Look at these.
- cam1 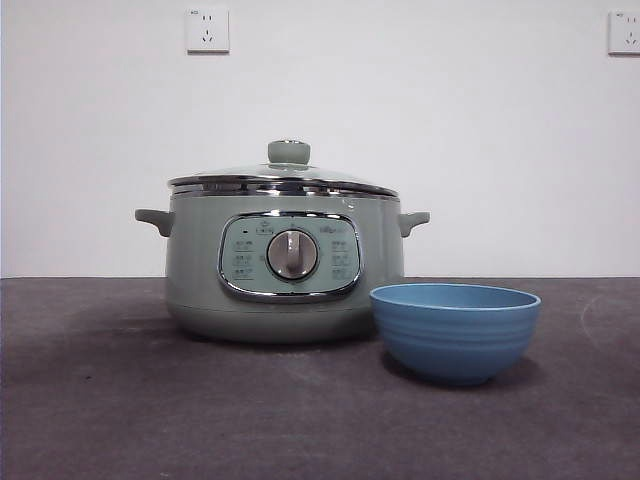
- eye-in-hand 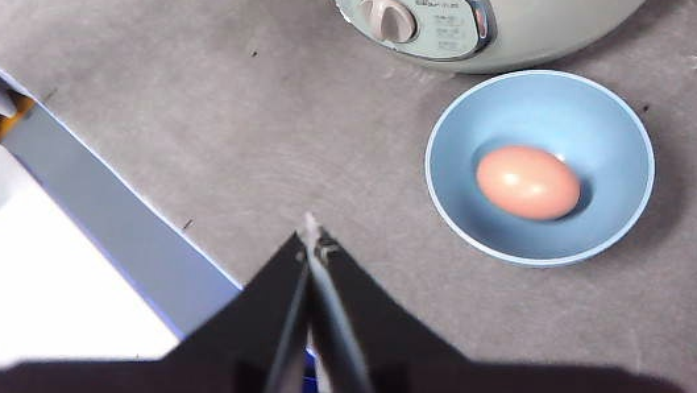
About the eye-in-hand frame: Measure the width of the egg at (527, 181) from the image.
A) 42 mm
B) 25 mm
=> A)
